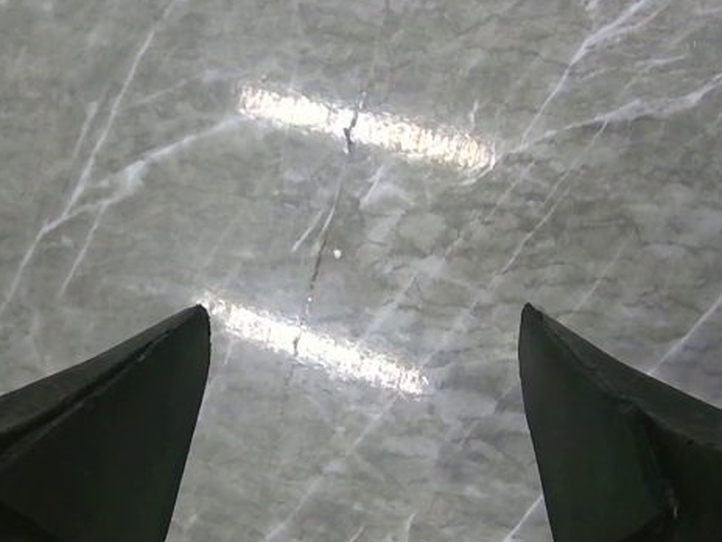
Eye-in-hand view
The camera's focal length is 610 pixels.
Q: The surface at <5, 352> vs the surface at <526, 77>, which is nearer the lens?
A: the surface at <526, 77>
Q: Which sits in front relative to the camera, the surface at <506, 358> or the surface at <567, 491>?
A: the surface at <567, 491>
Q: how far away is the surface at <49, 44> from the camera in this shot
A: about 33.6 cm
Q: Do you think the surface at <420, 503> or the surface at <574, 383> is closer to the camera?
A: the surface at <574, 383>
Q: Measure the surface at <574, 383> to the surface at <5, 352>, straight line.
A: about 34.9 cm
